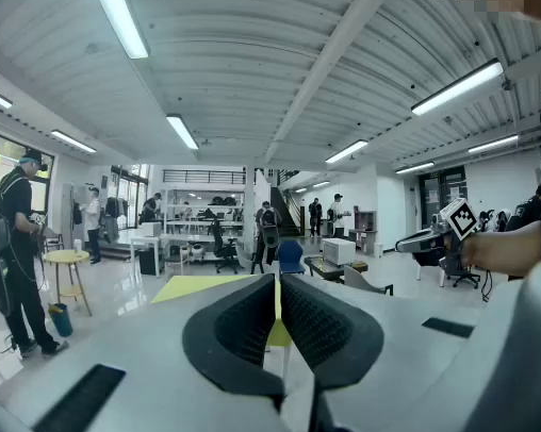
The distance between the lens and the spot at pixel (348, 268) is 5.1 ft.
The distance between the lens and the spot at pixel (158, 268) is 9.8 ft.
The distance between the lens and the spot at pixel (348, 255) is 6.6 ft.
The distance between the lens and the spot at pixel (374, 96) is 5.9 ft.
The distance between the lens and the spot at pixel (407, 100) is 5.6 ft.
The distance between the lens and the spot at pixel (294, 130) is 10.2 ft.
